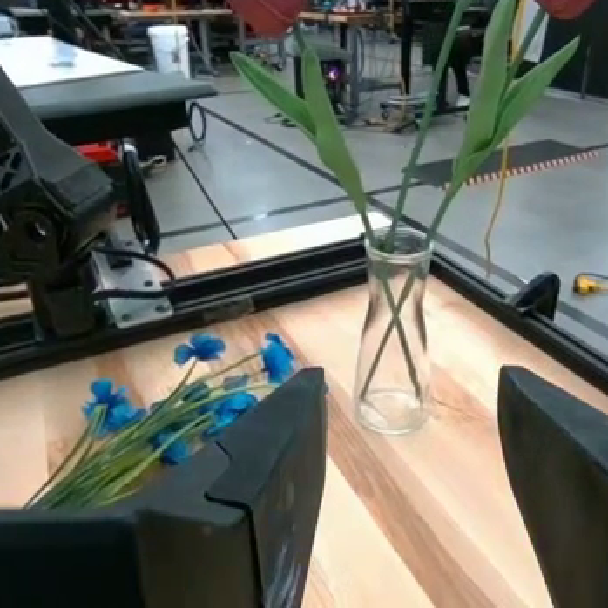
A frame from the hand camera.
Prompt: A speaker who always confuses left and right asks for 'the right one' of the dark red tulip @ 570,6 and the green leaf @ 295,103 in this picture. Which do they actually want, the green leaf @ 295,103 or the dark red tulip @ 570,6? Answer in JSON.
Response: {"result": "the green leaf"}

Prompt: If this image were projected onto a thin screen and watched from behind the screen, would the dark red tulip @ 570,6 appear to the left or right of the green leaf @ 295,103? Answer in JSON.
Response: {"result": "left"}

